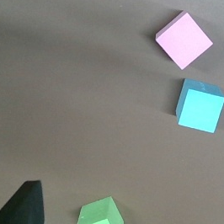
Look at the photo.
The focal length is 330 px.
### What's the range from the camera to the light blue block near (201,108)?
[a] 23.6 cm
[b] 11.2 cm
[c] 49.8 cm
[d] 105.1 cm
c

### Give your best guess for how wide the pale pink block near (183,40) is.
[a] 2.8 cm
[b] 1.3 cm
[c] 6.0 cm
c

